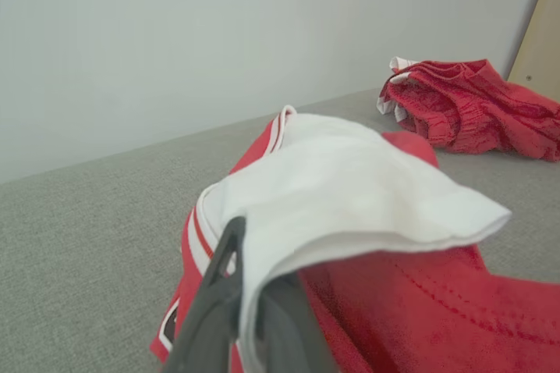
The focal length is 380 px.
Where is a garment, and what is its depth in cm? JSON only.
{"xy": [474, 112], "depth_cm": 31.9}
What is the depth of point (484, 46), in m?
0.897
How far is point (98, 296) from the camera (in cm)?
20.1
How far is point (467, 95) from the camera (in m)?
0.322
